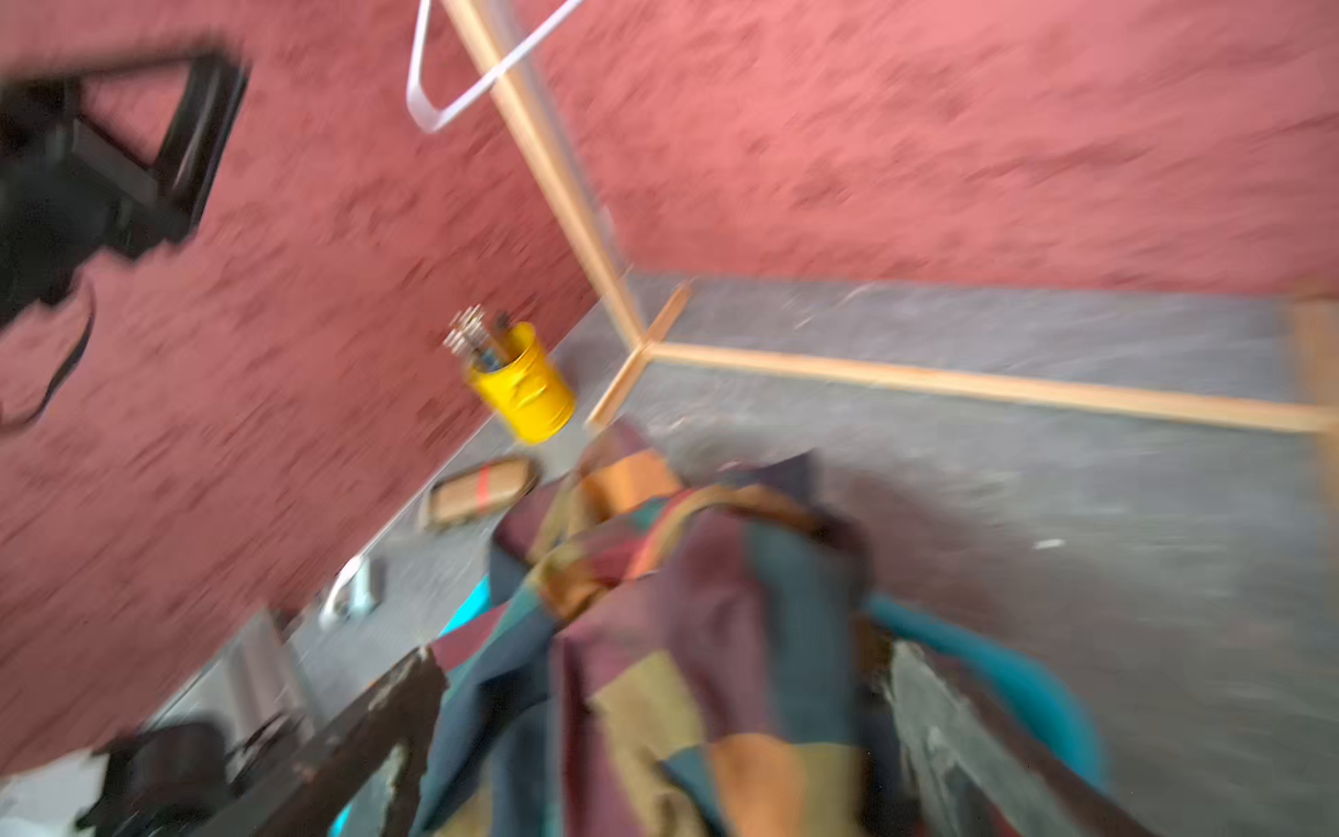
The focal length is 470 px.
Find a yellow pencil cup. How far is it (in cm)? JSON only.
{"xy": [523, 390], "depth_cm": 58.2}
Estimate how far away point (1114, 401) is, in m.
0.380
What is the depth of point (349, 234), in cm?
60.3
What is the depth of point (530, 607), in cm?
23.8
